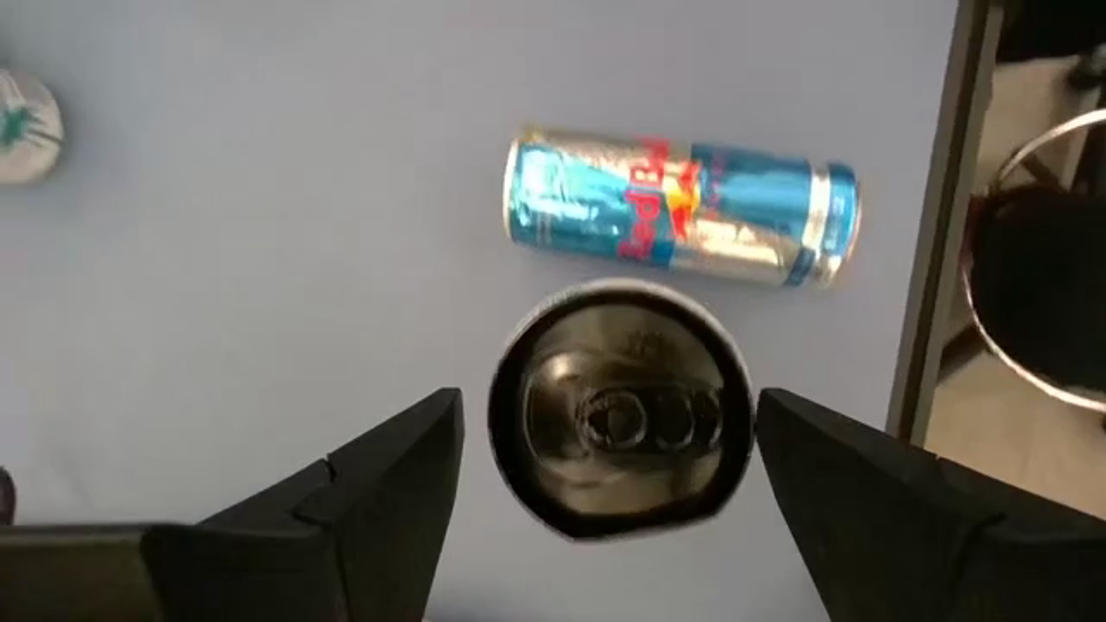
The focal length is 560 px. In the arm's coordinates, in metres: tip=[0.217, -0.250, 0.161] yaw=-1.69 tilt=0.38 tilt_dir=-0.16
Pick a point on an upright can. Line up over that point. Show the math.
Upright can: pixel (617, 412)
Where the gripper would land: (606, 408)
Error right in the picture ~ 0.002 m
Error up in the picture ~ -0.001 m
Picture right, in the arm's axes = (cos(yaw), sin(yaw)) = (cos(-1.69), sin(-1.69)) = (-0.119, -0.993)
Picture up, in the arm's axes = (-sin(yaw), cos(yaw)) = (0.993, -0.119)
Move = error right * picture right + error up * picture up = 0.002 * (-0.119, -0.993) + (-0.001) * (0.993, -0.119) = (-0.001, -0.002) m
Target = tip + move = (0.217, -0.250) + (-0.001, -0.002) = (0.216, -0.252) m
Length of the move = sqrt((-0.001)**2 + (-0.002)**2) = 0.002 m
Already lined up (within 0.02 m)? 0.002 < 0.02, so yes
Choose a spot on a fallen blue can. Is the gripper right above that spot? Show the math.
Fallen blue can: pixel (681, 206)
Where the gripper would land: (606, 408)
Error right in the picture ~ 0.039 m
Error up in the picture ~ 0.065 m
Picture right, in the arm's axes = (cos(yaw), sin(yaw)) = (cos(-1.69), sin(-1.69)) = (-0.119, -0.993)
Picture up, in the arm's axes = (-sin(yaw), cos(yaw)) = (0.993, -0.119)
Move = error right * picture right + error up * picture up = 0.039 * (-0.119, -0.993) + 0.065 * (0.993, -0.119) = (0.060, -0.046) m
Target = tip + move = (0.217, -0.250) + (0.060, -0.046) = (0.277, -0.296) m
Length of the move = sqrt(0.060**2 + (-0.046)**2) = 0.076 m
Lined up (within 0.02 m)? 0.076 >= 0.02, so no
